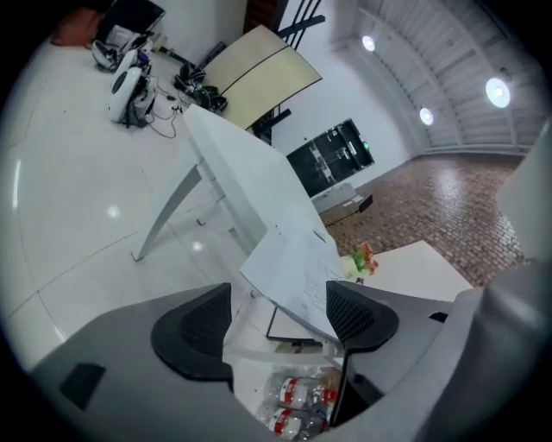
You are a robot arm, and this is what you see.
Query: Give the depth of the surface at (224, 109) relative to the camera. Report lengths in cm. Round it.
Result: about 172 centimeters
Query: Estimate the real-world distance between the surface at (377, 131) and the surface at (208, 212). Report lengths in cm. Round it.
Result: about 603 centimeters
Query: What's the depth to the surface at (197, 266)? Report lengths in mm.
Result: about 772 millimeters
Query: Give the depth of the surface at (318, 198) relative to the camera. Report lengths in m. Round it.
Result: about 4.40 meters
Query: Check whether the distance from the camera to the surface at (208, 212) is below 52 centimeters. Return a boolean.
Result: false
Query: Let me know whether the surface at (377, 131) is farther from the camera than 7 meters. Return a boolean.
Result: false
